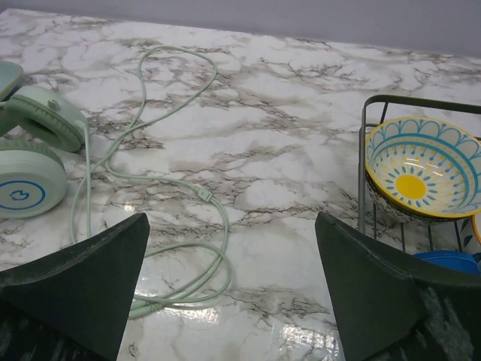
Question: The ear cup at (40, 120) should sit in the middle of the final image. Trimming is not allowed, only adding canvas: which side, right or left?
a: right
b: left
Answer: b

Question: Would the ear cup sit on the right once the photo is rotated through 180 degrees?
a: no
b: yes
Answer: b

